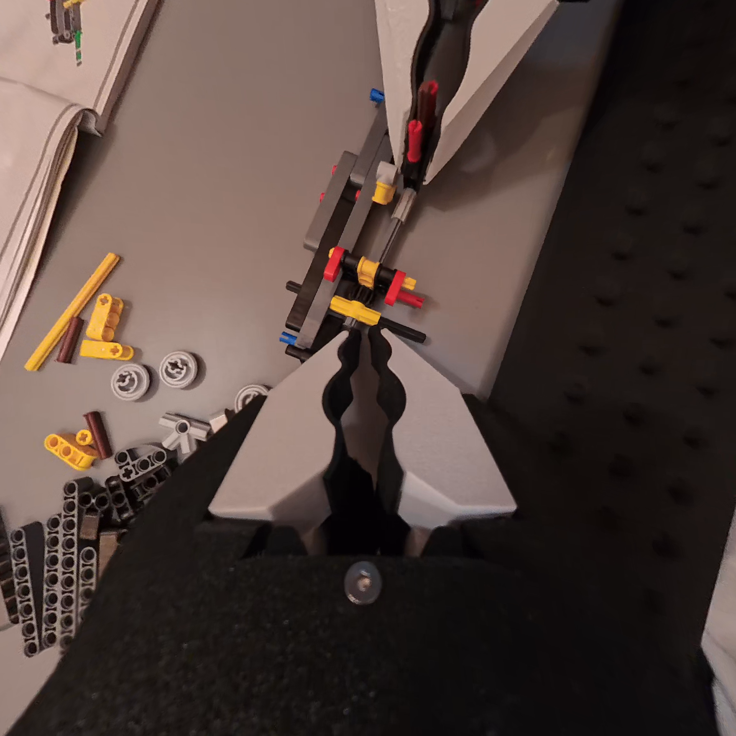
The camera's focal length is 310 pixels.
The point at (301, 634) is how far from the camera (centimeters)? Number only. -> 4.4
What is the depth separation between the point at (436, 466) and the point at (300, 348), the farther of the two (centimeters)? Number only. -> 7.1
closest to cam between the point at (150, 109) and the point at (7, 526)? -> point at (7, 526)
How much distance separates the camera from the point at (439, 277) (centimeters)? Number only. -> 15.5
